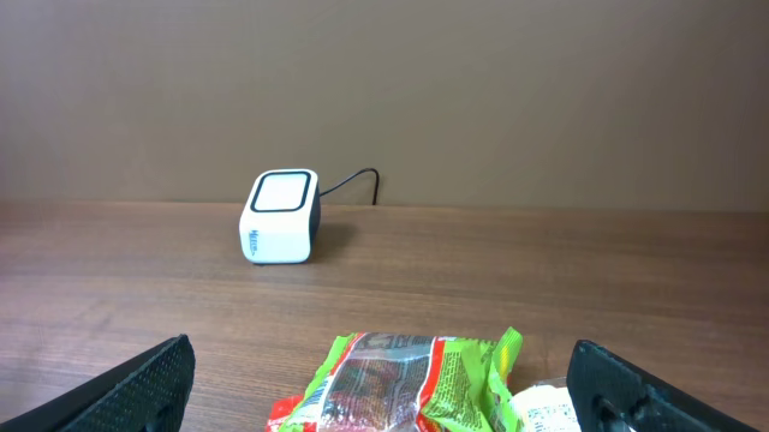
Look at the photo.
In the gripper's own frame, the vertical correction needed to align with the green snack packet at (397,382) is 135 mm down.
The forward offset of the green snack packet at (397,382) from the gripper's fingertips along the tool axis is 115 mm.
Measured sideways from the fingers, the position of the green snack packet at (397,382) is 10 mm right.
